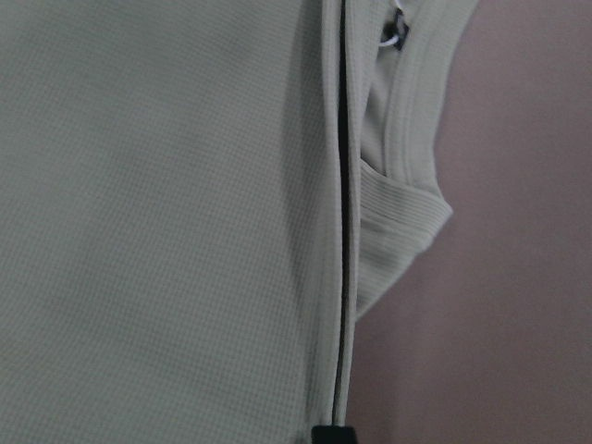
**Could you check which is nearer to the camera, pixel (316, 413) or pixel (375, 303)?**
pixel (316, 413)

